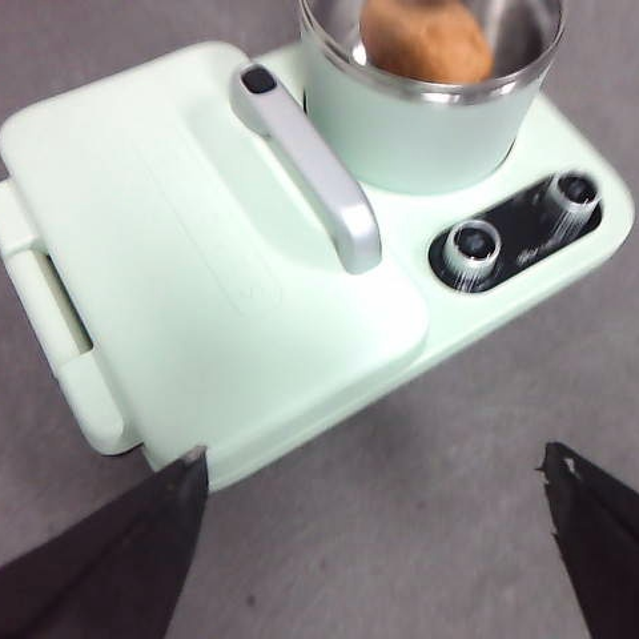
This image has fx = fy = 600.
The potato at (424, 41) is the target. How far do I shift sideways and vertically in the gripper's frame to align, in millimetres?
Right: 26 mm and up: 99 mm
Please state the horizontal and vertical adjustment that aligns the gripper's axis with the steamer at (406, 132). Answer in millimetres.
Right: 16 mm and up: 50 mm
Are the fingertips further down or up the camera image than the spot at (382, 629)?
Up
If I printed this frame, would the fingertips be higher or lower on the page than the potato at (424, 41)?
Lower
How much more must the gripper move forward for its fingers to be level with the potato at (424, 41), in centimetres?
28.6 cm
